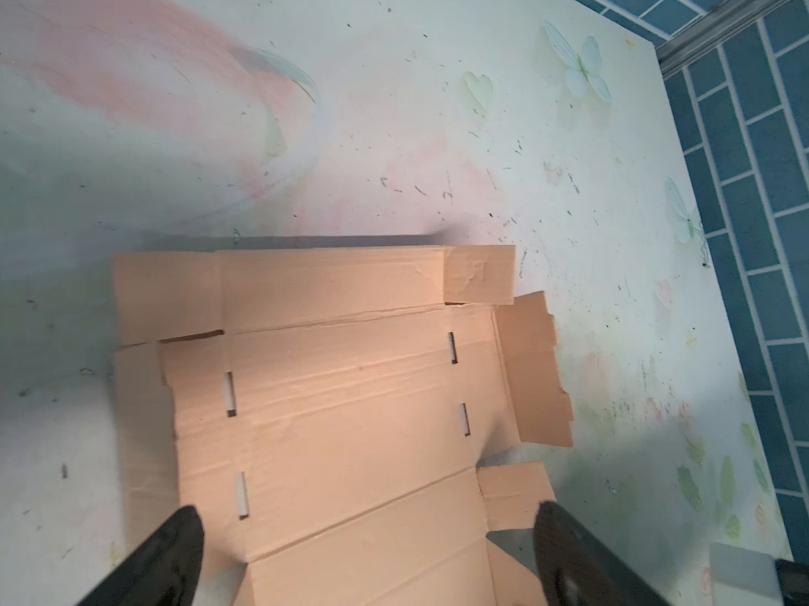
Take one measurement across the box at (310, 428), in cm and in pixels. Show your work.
Actual size ≈ 25.6 cm
Edges: (119, 432), (569, 424)
Size in the image = √((569 - 119)² + (432 - 424)²) = 450 px
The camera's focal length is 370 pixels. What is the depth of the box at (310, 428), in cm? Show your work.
Depth = focal length × actual size / size in the image = 370 × 25.6 / 450 = 21.0 cm
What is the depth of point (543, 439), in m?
0.256
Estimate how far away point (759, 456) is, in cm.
46.2
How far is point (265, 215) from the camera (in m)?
0.211
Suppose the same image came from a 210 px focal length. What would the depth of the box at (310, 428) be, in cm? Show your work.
Depth = focal length × actual size / size in the image = 210 × 25.6 / 450 = 11.9 cm
